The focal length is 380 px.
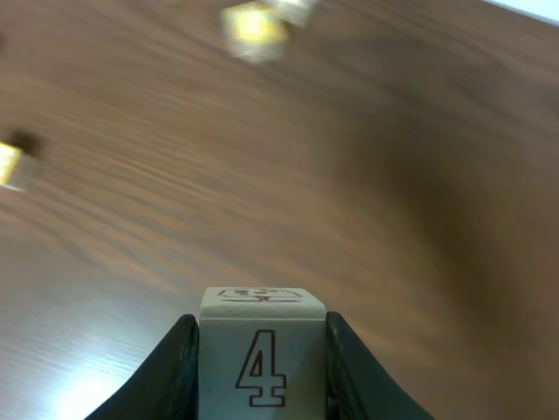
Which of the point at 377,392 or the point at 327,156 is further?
the point at 327,156

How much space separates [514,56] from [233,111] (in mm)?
283

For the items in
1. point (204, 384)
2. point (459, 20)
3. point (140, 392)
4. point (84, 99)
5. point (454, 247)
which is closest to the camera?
point (140, 392)

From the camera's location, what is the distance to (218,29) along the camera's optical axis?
34.5 cm

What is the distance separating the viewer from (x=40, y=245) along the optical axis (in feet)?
0.984

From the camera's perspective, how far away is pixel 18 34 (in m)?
0.320

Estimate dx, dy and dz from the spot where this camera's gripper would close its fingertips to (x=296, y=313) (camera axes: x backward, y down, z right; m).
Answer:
(0.006, -0.010, 0.010)

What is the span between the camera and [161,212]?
317mm

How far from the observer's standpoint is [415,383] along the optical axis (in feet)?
1.073

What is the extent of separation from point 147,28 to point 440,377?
403 millimetres

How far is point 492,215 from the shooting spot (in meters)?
0.358

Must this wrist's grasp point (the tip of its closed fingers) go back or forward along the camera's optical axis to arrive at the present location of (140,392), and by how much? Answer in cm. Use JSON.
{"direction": "back", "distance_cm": 3.7}

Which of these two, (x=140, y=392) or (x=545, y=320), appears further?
(x=545, y=320)

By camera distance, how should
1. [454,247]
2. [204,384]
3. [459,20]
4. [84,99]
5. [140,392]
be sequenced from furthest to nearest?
[459,20] > [454,247] > [84,99] > [204,384] > [140,392]

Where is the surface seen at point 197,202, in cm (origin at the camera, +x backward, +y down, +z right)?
(-32.3, -0.7, -7.1)

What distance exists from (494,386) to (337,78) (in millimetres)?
305

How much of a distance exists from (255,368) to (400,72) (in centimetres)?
34.6

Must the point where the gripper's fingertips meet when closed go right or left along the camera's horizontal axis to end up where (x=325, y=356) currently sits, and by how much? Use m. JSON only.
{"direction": "right", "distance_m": 0.017}

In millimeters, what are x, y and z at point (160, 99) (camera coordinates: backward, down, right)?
(-330, -98, -107)

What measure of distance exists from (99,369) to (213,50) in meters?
0.291

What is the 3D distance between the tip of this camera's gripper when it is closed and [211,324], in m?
0.015

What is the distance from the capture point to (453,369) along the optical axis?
0.333 meters

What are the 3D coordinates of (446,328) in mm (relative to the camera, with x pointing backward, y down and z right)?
(-337, 103, 145)

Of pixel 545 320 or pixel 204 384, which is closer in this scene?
pixel 204 384

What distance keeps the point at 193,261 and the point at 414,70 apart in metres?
0.272

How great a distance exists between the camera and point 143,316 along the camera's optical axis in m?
0.304

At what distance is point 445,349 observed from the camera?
335 millimetres
